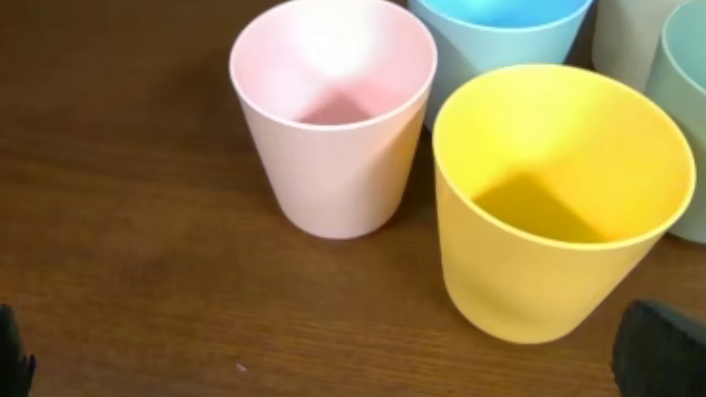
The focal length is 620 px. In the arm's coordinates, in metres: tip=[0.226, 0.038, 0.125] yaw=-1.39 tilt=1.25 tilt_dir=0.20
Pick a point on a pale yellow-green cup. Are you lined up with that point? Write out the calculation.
Pale yellow-green cup: pixel (564, 156)
Going straight down, the gripper lands: below the image
Gap right in the image ≈ 0.085 m
Gap up in the image ≈ 0.111 m
Image right, in the arm's axes = (cos(yaw), sin(yaw)) = (cos(-1.39), sin(-1.39)) = (0.180, -0.984)
Image up, in the arm's axes = (-sin(yaw), cos(yaw)) = (0.984, 0.180)
Move = gap right × image right + gap up × image up = 0.085 × (0.180, -0.984) + 0.111 × (0.984, 0.180) = (0.125, -0.064) m
Target = tip + move = (0.226, 0.038) + (0.125, -0.064) = (0.351, -0.026) m
Length of the move = √(0.125² + (-0.064)²) = 0.140 m
Lined up (within 0.02 m)? 0.140 ≥ 0.02, so no
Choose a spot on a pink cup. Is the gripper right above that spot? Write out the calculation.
Pink cup: pixel (332, 65)
Going straight down, the gripper lands: below the image
Gap right in the image ≈ -0.003 m
Gap up in the image ≈ 0.163 m
Image right, in the arm's axes = (cos(yaw), sin(yaw)) = (cos(-1.39), sin(-1.39)) = (0.180, -0.984)
Image up, in the arm's axes = (-sin(yaw), cos(yaw)) = (0.984, 0.180)
Move = gap right × image right + gap up × image up = -0.003 × (0.180, -0.984) + 0.163 × (0.984, 0.180) = (0.160, 0.032) m
Target = tip + move = (0.226, 0.038) + (0.160, 0.032) = (0.386, 0.070) m
Length of the move = √(0.160² + 0.032²) = 0.163 m
Lined up (within 0.02 m)? 0.163 ≥ 0.02, so no
